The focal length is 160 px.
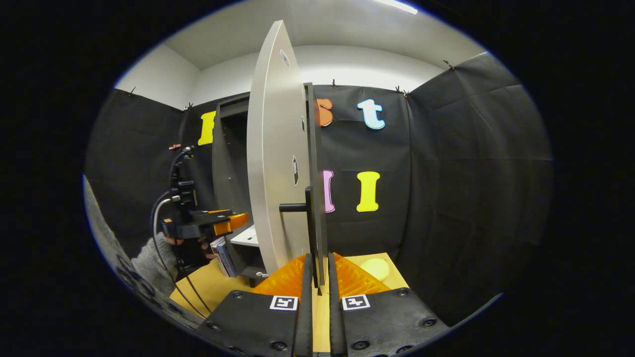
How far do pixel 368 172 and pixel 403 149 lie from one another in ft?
1.064

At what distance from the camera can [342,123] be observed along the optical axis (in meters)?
0.972

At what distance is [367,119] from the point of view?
38.03 inches

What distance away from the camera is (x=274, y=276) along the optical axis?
86 millimetres

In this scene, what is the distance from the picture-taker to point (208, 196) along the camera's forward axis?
0.941m

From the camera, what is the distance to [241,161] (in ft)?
2.149

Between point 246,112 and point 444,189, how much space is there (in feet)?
3.470

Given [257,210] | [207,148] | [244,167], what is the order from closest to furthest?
1. [257,210]
2. [244,167]
3. [207,148]

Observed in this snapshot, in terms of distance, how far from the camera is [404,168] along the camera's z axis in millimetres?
972

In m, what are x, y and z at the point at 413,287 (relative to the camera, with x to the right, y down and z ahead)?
(0.703, 0.882, 0.752)

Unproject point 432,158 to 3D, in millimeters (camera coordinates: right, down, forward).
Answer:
(710, -170, 797)

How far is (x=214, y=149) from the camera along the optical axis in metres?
0.477

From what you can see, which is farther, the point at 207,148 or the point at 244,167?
the point at 207,148

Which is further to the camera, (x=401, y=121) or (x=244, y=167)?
(x=401, y=121)

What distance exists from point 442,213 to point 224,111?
3.973 ft

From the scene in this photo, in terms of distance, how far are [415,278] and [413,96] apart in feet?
5.036

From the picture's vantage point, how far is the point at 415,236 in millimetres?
897

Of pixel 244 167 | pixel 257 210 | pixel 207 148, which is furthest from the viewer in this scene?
pixel 207 148

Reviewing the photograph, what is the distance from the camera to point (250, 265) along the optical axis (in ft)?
2.062

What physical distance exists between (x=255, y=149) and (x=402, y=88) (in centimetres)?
142.2

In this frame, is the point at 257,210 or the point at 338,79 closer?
the point at 257,210

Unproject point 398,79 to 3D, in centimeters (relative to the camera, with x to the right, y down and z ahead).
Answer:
(69.5, -101.8, 96.3)

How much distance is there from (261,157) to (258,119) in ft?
0.129
